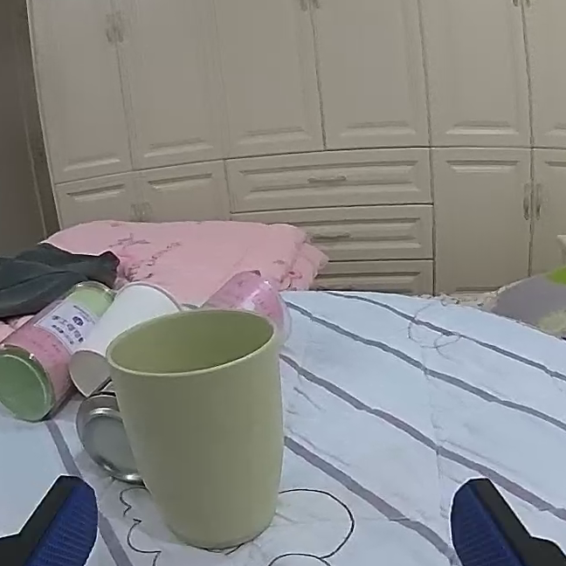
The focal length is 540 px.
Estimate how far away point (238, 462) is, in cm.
23.2
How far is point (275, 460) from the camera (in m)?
0.25
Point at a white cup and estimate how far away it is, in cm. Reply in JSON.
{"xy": [138, 303], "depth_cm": 41.6}
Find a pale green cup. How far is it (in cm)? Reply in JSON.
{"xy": [196, 378], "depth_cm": 21.0}
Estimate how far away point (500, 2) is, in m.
1.57
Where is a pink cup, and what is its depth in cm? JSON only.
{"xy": [245, 292], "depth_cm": 41.8}
